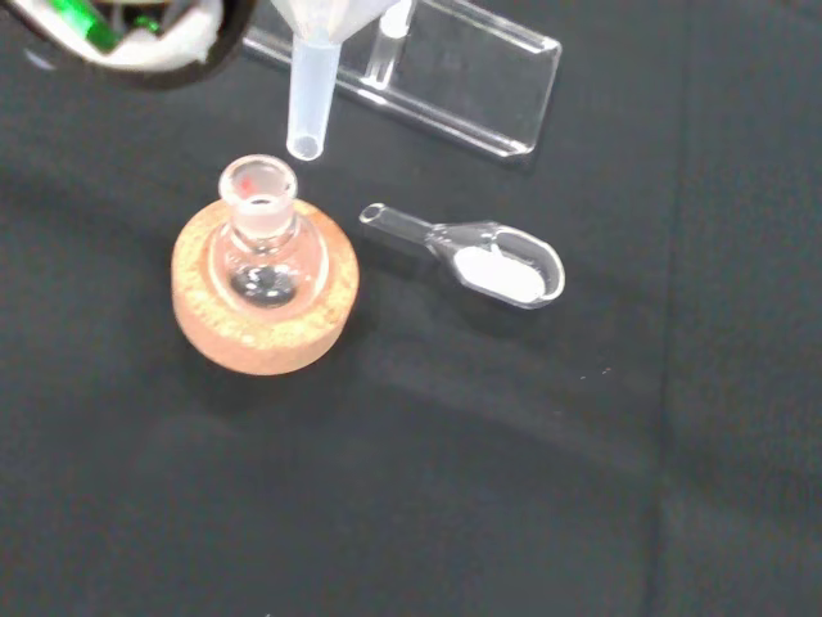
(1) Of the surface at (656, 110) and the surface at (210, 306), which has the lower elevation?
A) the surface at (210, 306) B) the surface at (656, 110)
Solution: B
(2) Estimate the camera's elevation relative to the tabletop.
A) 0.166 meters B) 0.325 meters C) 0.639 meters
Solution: B
